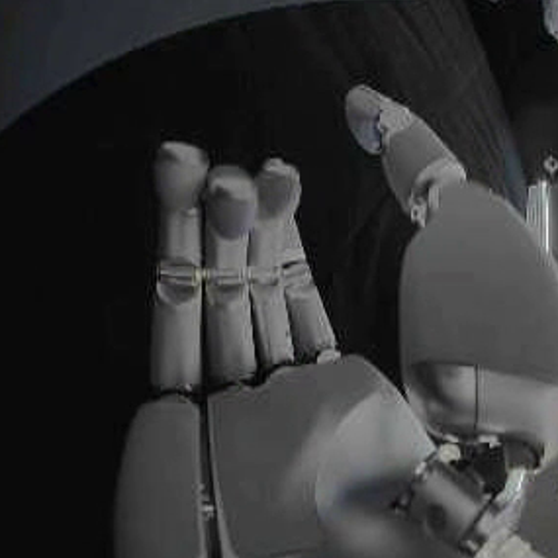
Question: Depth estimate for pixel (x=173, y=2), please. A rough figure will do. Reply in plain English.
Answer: Pixel (x=173, y=2) sits 19 cm from the camera.

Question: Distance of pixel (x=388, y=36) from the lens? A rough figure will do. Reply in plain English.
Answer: Looking through the camera, pixel (x=388, y=36) is about 91 cm away.

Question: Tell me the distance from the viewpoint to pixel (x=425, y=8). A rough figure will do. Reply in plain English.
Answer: Seen from the camera, pixel (x=425, y=8) lies at a depth of 108 cm.

